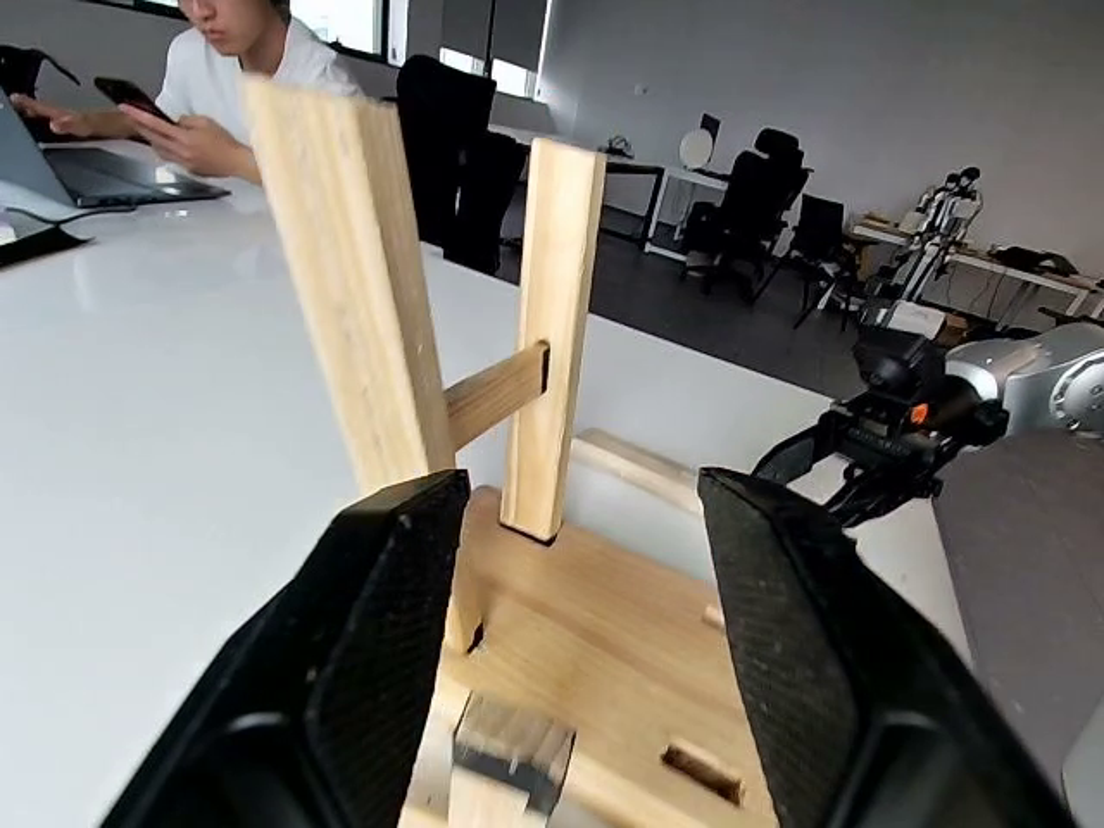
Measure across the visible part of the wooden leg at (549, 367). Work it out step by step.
Real size ≈ 21.3 cm
Edges: (536, 536), (568, 148)
Apparent size = √((568 - 536)² + (536 - 148)²) = 389 px
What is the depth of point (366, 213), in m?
0.13
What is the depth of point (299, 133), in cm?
12.5
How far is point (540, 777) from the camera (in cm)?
14.2
